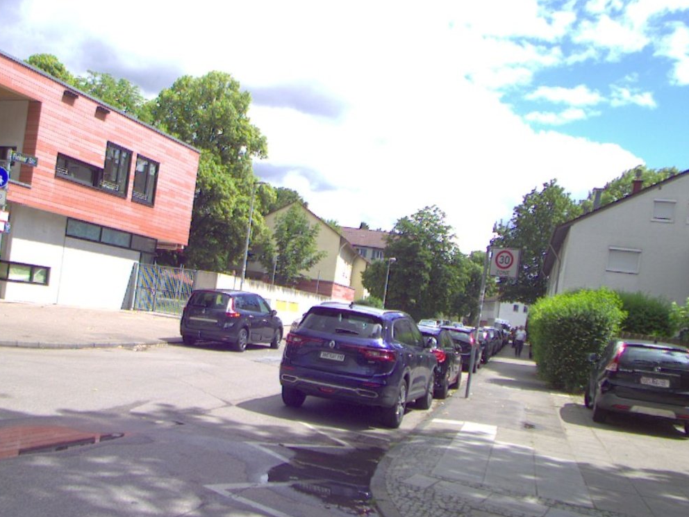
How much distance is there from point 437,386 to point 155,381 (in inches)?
211

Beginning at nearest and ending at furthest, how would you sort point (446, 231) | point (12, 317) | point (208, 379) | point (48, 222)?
point (208, 379), point (12, 317), point (48, 222), point (446, 231)

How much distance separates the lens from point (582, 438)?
11405 mm

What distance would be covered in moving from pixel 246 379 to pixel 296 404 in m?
2.54

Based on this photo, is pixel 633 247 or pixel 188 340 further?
pixel 633 247

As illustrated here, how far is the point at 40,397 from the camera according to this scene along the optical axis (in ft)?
26.5

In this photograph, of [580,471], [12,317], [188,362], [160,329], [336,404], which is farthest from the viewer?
[160,329]

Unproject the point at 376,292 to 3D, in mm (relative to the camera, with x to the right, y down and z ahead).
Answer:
(3070, 3474, 71244)

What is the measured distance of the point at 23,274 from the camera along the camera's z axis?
75.9 feet

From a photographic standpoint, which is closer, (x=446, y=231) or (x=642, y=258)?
(x=642, y=258)

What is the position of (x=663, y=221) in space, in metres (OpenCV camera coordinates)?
(16.74, -1.78, 39.52)

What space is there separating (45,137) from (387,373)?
18.0m

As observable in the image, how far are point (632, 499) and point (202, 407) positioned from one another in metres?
5.31

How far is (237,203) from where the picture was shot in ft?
187

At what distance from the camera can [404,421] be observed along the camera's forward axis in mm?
10711

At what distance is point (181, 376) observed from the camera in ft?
38.9

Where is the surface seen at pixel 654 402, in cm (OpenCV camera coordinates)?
(549, 252, 1304)

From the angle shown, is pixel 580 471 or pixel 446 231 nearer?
pixel 580 471

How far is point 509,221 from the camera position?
75.4 m

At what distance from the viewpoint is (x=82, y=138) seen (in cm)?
2465

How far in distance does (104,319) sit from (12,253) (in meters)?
4.63

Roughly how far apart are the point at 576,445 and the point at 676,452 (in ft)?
6.42

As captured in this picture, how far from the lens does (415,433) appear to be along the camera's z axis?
31.9 feet
